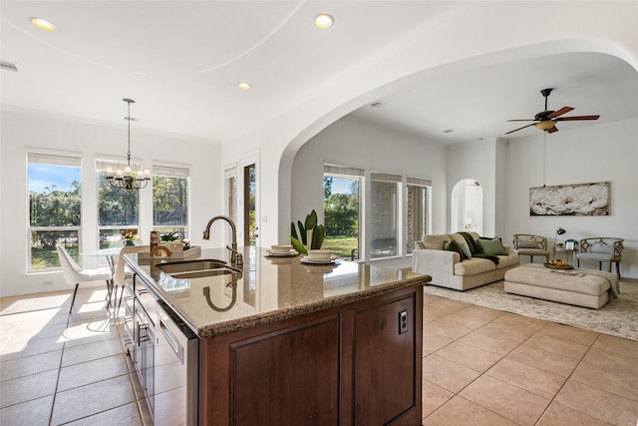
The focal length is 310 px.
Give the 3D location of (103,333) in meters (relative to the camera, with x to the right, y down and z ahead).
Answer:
(-2.21, 1.23, 3.14)

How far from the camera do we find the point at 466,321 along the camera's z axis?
3434 millimetres

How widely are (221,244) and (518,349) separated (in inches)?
215

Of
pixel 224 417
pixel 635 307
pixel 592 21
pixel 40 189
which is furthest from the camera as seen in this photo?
pixel 40 189

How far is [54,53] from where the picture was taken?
2.97 m

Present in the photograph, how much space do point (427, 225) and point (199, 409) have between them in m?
6.96

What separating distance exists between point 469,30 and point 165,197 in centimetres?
544

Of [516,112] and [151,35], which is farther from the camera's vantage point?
[516,112]

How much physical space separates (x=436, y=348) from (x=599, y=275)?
2911 millimetres

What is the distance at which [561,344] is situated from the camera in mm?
2842

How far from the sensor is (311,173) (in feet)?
16.9

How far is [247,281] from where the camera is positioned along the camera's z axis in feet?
4.98

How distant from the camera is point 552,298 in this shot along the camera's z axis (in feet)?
13.4

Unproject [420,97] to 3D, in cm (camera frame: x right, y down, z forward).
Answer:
(151, -172, 457)

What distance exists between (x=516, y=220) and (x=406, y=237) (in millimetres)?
2730

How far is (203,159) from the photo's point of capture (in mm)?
6227

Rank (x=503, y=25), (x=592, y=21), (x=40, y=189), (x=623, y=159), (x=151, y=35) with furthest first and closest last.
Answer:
(x=623, y=159)
(x=40, y=189)
(x=151, y=35)
(x=503, y=25)
(x=592, y=21)

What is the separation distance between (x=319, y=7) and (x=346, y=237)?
4.10 m

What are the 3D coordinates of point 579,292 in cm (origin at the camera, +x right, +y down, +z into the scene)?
(328, 100, 387)

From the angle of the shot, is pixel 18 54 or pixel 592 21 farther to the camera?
pixel 18 54

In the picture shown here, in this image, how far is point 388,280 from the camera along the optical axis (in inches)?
59.6

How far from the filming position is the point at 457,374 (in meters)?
2.34

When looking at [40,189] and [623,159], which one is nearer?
[40,189]
